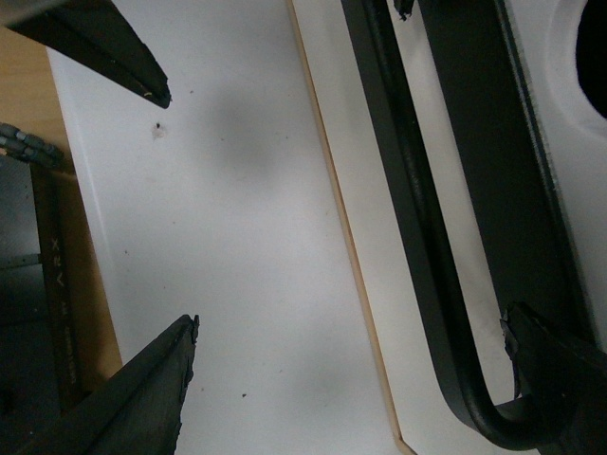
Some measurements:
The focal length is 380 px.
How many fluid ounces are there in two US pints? Two US pints make 32 US fluid ounces.
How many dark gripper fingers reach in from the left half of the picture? Two dark gripper fingers reach in there.
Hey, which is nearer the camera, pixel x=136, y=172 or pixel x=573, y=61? pixel x=573, y=61
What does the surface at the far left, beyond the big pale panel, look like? It is a brown surface that looks like wood.
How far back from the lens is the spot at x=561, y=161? 0.090 meters
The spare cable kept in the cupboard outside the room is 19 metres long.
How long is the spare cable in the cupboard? 19 metres
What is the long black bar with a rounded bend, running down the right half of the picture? A black handle
